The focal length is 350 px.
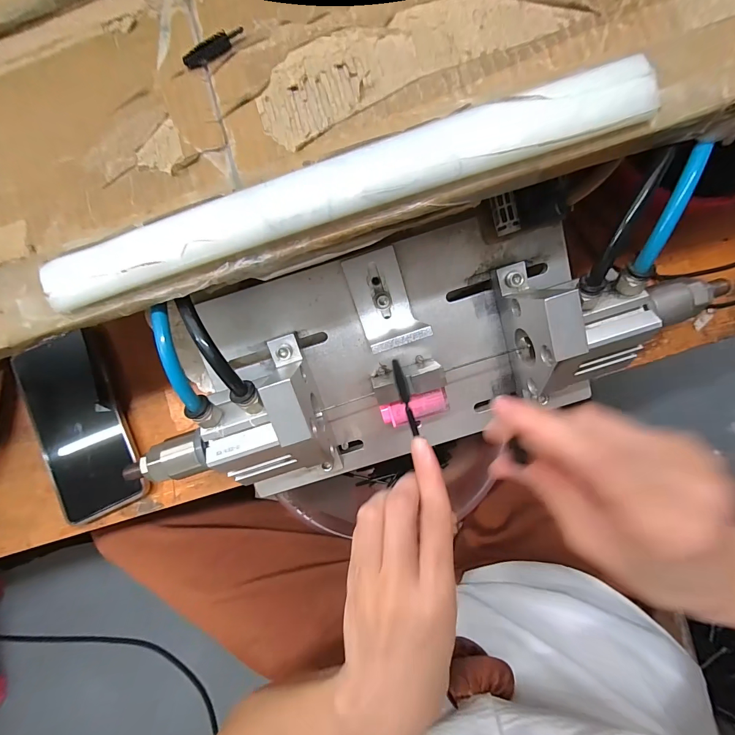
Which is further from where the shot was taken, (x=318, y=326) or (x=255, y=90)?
(x=318, y=326)

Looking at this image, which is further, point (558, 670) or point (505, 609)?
point (505, 609)

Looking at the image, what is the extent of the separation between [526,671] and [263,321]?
0.35 meters

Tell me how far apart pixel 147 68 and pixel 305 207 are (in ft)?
0.40

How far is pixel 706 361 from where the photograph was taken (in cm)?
97.7

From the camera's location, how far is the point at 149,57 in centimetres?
18.5

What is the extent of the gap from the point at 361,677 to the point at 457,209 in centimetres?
24.9

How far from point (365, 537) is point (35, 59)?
1.019 ft

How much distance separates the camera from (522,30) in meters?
0.17

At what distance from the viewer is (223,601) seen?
1.202 feet

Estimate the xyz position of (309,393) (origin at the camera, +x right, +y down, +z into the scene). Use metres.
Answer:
(-0.038, 0.017, 0.233)

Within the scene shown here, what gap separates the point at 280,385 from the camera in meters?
0.20

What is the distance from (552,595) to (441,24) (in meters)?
0.44

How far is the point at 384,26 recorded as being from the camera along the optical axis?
176mm

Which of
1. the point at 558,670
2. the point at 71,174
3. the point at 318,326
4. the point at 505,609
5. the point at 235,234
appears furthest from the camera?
the point at 505,609

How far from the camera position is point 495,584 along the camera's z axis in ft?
1.14

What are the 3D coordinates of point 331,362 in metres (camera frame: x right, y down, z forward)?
(-0.027, -0.003, 0.265)

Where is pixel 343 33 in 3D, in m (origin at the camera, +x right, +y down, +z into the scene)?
(-0.012, -0.167, 0.178)

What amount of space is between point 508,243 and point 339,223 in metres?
0.14

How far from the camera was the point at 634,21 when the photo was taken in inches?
6.48

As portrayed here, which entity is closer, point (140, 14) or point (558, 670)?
point (140, 14)

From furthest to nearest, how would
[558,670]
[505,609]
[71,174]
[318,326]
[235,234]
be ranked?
[505,609]
[558,670]
[318,326]
[71,174]
[235,234]

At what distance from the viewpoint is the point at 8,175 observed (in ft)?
0.61
